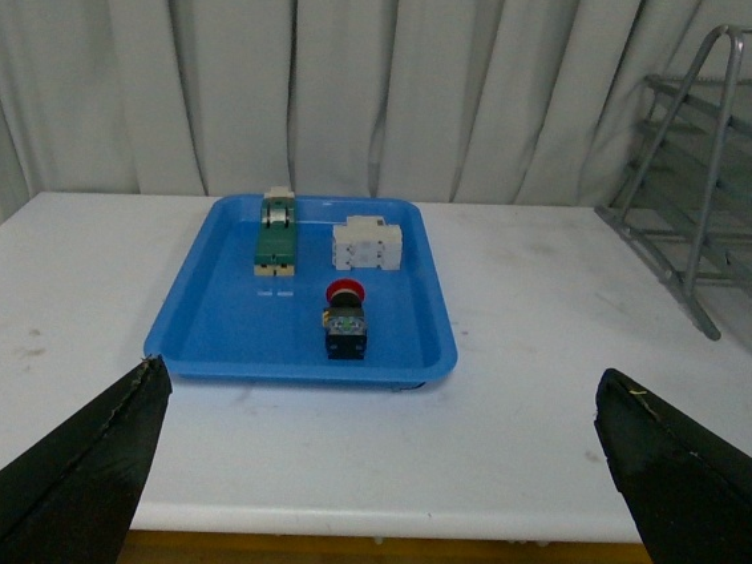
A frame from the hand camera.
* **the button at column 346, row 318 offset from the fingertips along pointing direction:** 305 mm
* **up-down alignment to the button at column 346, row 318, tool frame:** 220 mm down
